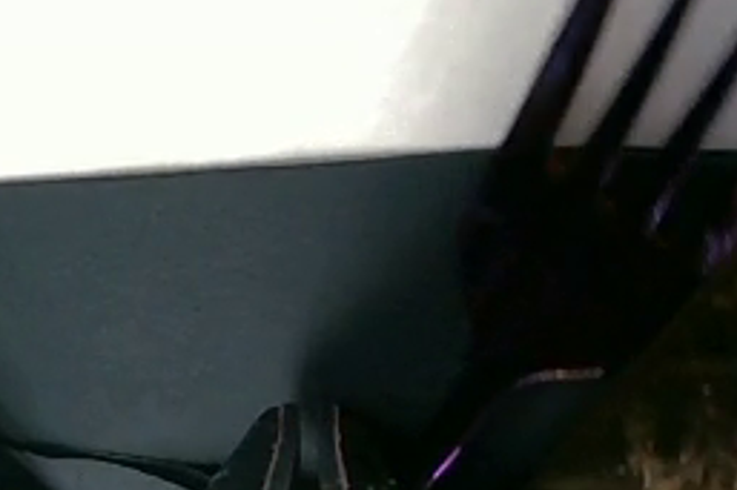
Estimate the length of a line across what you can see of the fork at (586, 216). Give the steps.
True size ~ 2.6 cm
Edge pixels: (489, 165), (702, 278)
Size in pixels = sqrt((702 - 489)**2 + (278 - 165)**2) = 241 px
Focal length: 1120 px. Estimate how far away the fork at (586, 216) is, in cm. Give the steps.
Depth = focal length * true size / size in pixels = 1120 * 2.6 / 241 = 12.1 cm
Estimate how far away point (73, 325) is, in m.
0.184
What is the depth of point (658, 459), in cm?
12.8
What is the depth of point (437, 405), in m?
0.147
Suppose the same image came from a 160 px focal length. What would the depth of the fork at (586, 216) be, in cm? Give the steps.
Depth = focal length * true size / size in pixels = 160 * 2.6 / 241 = 1.7 cm
